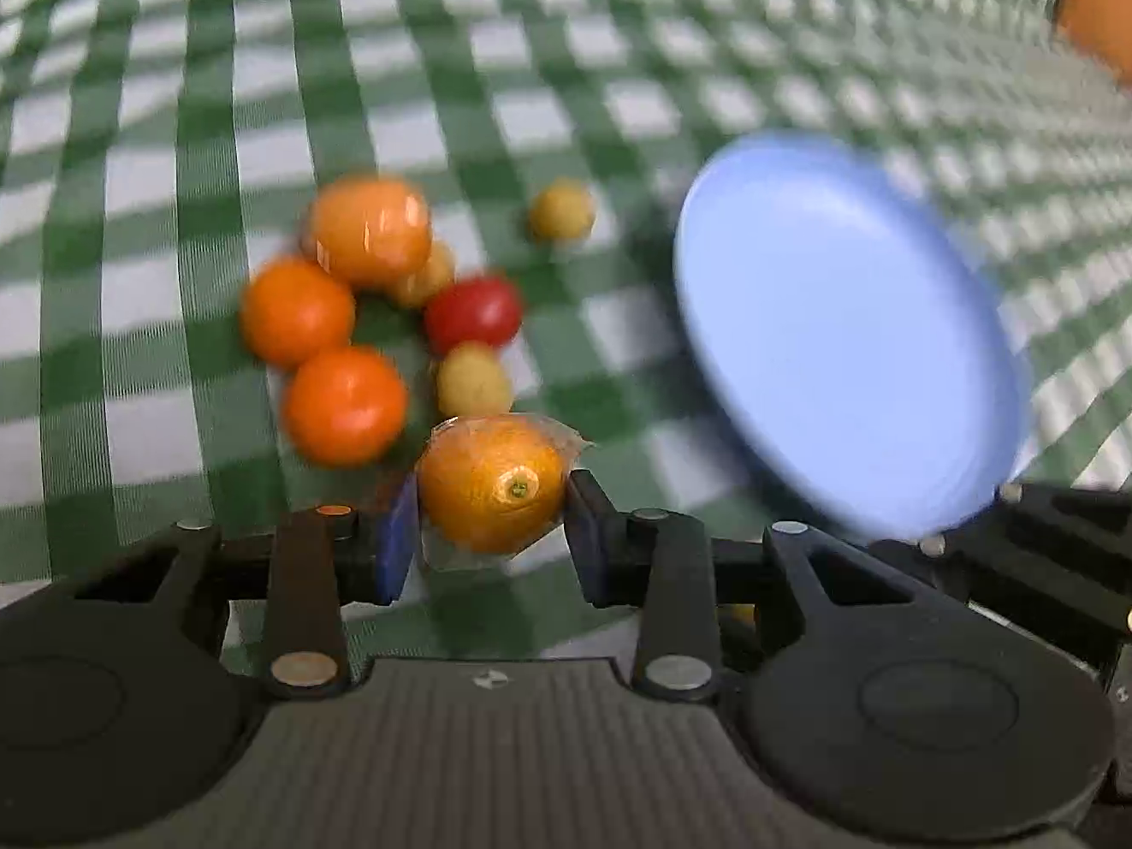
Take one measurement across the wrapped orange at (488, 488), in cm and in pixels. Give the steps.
Physical size ≈ 3.5 cm
Endpoints: (468, 552), (512, 414)
Size in the image = √((512 - 468)² + (552 - 414)²) = 145 px
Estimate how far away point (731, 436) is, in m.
0.229
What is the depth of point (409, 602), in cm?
18.4
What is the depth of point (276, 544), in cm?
8.7
